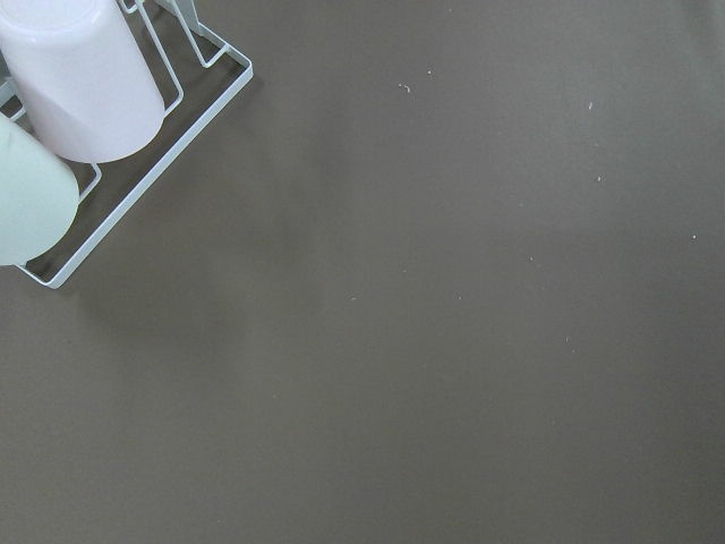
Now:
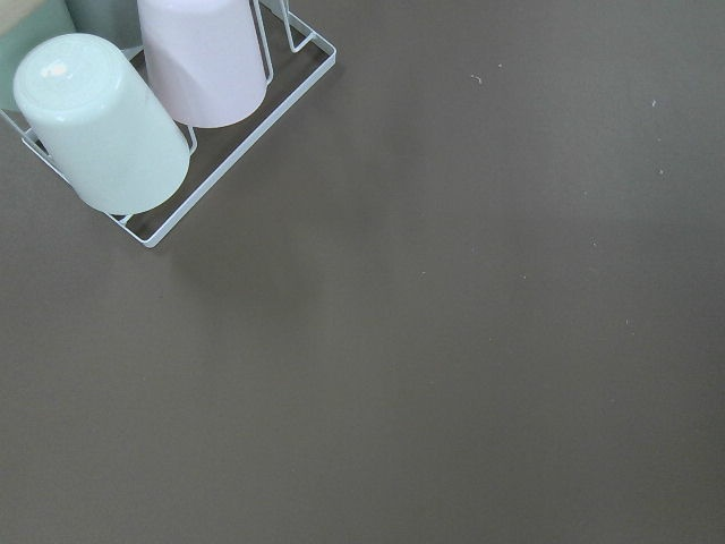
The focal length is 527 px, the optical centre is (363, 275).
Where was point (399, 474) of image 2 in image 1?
out of view
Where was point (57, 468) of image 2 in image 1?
out of view
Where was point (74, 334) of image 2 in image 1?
out of view
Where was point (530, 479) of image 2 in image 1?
out of view
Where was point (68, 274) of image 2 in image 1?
out of view
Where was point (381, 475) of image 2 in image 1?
out of view
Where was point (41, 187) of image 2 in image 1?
out of view
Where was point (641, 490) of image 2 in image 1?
out of view
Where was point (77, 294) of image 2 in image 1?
out of view
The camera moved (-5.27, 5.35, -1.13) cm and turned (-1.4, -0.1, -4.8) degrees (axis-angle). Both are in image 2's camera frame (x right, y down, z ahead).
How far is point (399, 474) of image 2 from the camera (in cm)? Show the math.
Same point in image 1: out of view, so can't triangulate
Depth by eye ~ 38.2 cm
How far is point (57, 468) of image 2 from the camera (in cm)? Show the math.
Same point in image 1: out of view, so can't triangulate
Depth by eye ~ 36.0 cm
